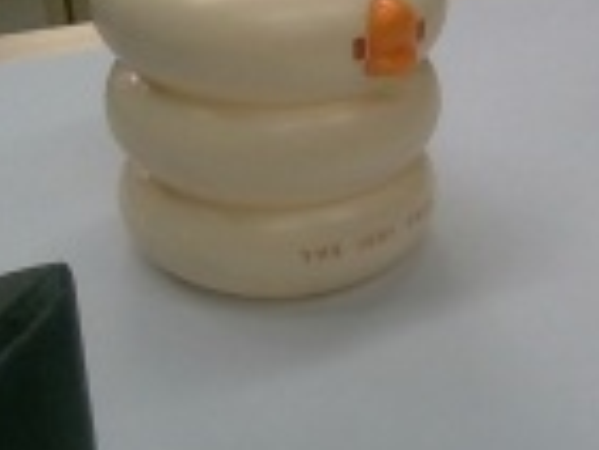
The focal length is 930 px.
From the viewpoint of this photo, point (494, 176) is 351 mm away.
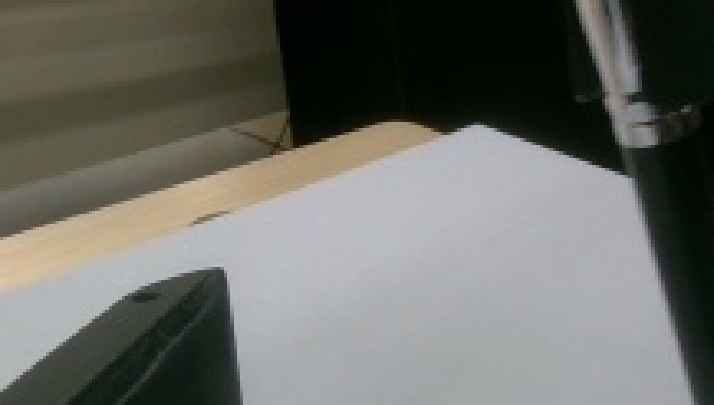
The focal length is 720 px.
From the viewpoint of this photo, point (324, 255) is 442 mm away.
